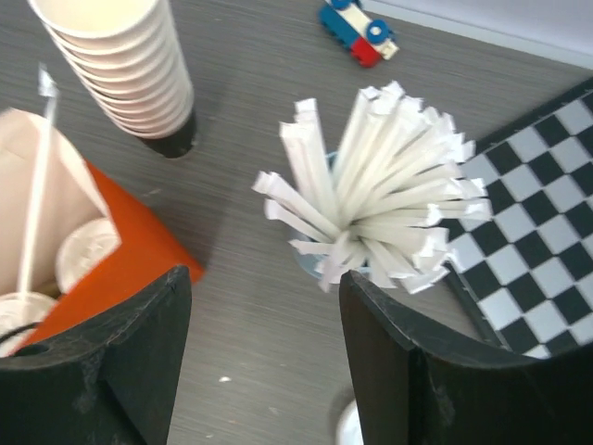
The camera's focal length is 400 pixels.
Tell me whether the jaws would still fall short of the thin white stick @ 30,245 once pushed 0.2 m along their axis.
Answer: Nope
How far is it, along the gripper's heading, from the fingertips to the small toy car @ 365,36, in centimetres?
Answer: 41 cm
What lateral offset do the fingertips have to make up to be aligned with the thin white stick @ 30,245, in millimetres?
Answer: Left: 191 mm
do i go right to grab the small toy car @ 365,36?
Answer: Yep
